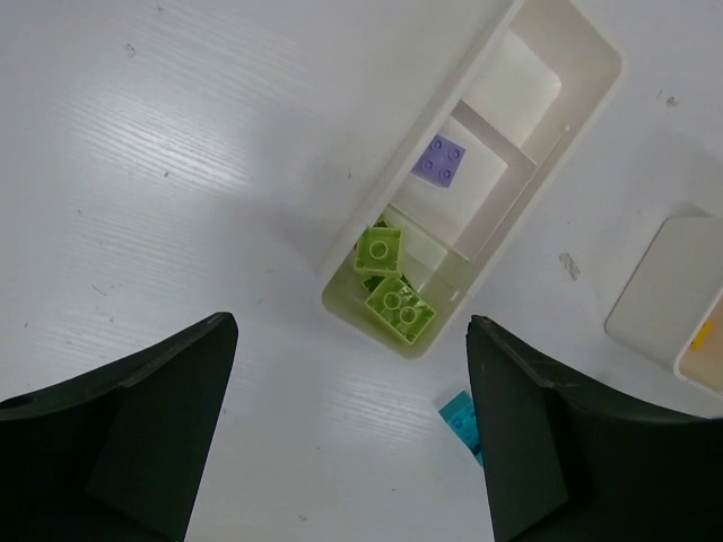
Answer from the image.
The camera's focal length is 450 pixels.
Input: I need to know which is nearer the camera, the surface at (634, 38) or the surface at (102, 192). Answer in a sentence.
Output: I'd say the surface at (102, 192).
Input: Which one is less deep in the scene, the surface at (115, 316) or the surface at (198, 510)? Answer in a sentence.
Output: The surface at (115, 316) is closer.
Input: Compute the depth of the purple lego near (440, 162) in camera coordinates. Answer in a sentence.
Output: It's about 332 mm away.
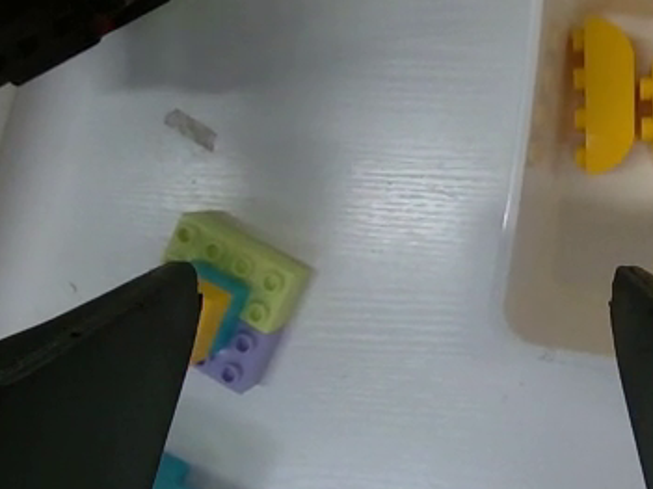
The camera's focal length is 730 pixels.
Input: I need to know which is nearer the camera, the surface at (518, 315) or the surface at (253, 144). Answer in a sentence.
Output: I'd say the surface at (518, 315).
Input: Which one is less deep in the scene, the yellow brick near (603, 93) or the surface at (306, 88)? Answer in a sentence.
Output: The yellow brick near (603, 93) is closer.
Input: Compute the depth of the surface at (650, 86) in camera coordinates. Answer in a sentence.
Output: It's about 267 mm away.
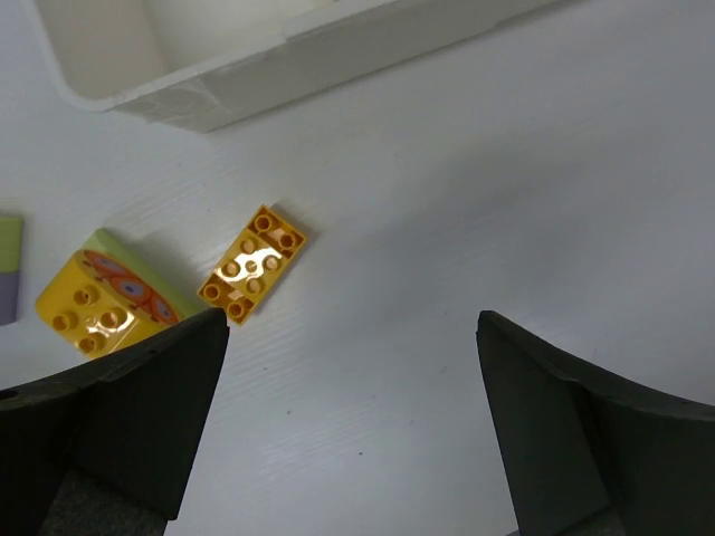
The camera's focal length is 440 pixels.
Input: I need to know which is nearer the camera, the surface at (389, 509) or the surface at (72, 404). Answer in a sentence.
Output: I'd say the surface at (72, 404).
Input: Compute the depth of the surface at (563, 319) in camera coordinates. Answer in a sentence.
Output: It's about 268 mm away.
